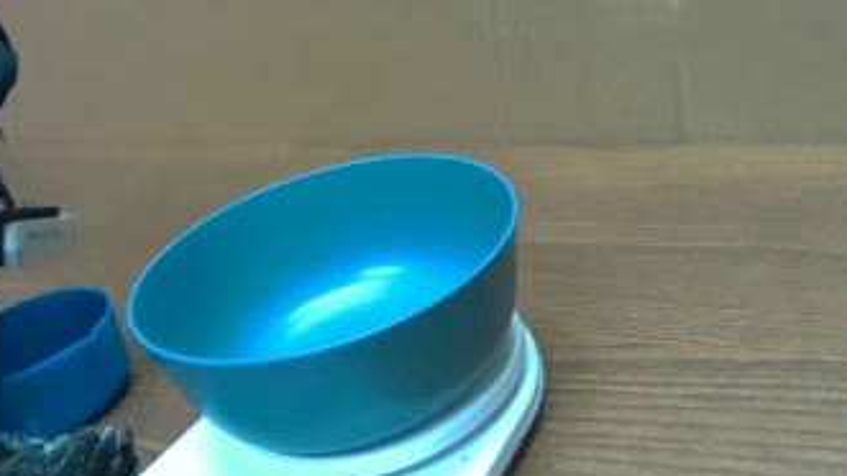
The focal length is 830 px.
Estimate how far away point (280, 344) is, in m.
0.405
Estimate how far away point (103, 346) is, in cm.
43.4
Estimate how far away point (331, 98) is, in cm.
76.5
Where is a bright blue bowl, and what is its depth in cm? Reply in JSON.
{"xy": [318, 310], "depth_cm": 42.0}
